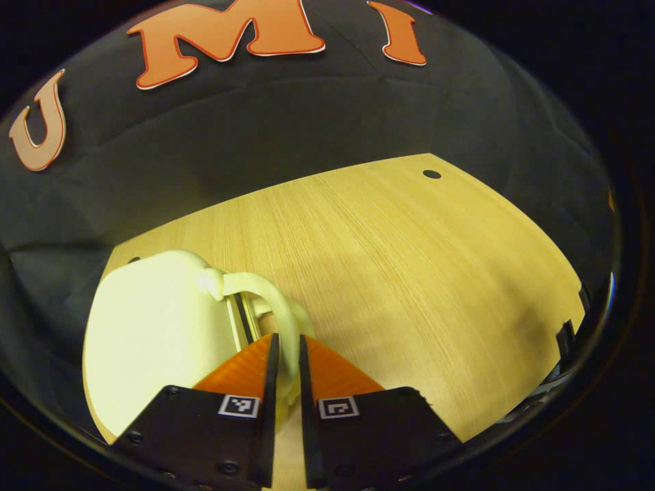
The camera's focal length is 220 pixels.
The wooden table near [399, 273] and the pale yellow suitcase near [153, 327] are 31.9 cm apart.
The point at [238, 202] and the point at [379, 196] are 34.8 cm apart.
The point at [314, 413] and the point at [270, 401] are 2.1 cm apart.
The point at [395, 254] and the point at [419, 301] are 9.9 cm apart.
